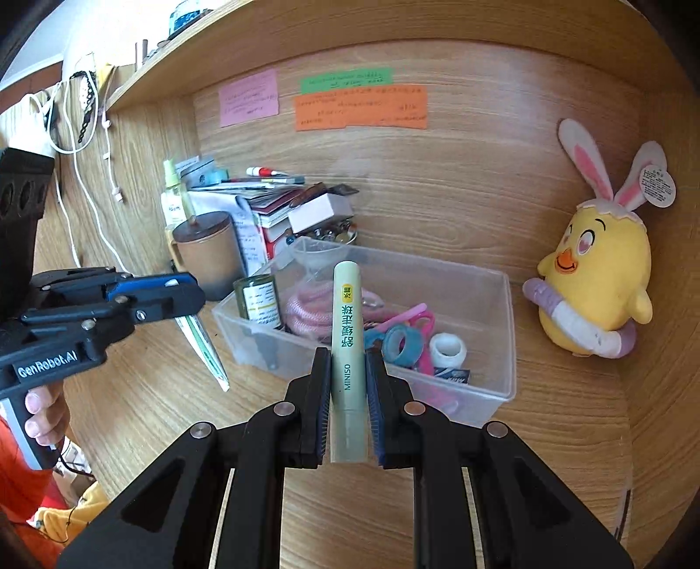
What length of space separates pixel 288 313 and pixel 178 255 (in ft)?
0.862

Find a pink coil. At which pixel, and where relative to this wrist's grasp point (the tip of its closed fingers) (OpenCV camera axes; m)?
(306,313), offset (-0.036, -0.016, 0.117)

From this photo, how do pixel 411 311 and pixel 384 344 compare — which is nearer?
pixel 384 344

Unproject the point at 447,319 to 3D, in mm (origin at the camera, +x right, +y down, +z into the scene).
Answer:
(123, 33, 308)

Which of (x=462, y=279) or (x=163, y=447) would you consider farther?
(x=462, y=279)

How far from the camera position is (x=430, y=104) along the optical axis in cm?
27.7

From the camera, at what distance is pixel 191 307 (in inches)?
5.16

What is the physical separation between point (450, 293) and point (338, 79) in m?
0.330

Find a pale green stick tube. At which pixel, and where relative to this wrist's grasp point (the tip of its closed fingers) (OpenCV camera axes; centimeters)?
[347,315], offset (0.0, -2.5, 0.2)

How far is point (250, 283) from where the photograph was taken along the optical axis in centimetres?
22.6

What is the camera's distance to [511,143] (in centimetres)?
25.8

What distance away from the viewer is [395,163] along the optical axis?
1.139 ft

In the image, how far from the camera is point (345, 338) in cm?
12.4

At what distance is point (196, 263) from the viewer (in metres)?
0.330

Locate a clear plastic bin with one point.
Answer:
(503, 350)

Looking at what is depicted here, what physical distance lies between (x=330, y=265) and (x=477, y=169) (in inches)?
9.32

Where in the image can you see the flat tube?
(206, 350)

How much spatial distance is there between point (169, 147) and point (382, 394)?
57.5 centimetres

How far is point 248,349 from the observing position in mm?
249

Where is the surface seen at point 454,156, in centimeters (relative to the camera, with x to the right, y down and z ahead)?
(14.5, -17.8, 30.5)

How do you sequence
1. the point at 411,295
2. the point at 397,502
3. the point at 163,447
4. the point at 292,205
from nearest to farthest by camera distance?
the point at 397,502, the point at 163,447, the point at 411,295, the point at 292,205
